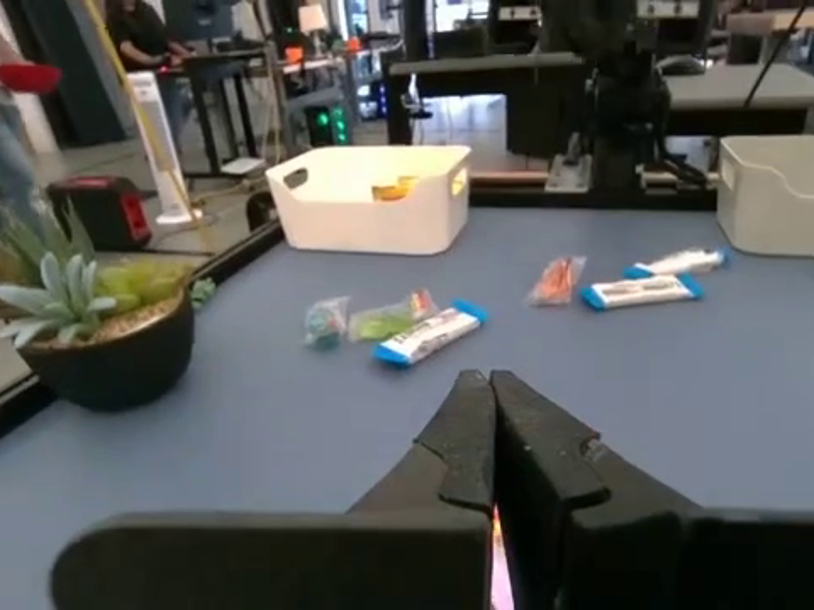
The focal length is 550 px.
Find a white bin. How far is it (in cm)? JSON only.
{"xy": [333, 217], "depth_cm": 54.5}
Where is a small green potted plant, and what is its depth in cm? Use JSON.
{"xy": [99, 319], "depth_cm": 31.0}
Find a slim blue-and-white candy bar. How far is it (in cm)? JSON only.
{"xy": [411, 346], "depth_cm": 36.7}
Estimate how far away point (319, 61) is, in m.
4.755
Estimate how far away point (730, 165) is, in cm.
52.1
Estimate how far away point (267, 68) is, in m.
4.222
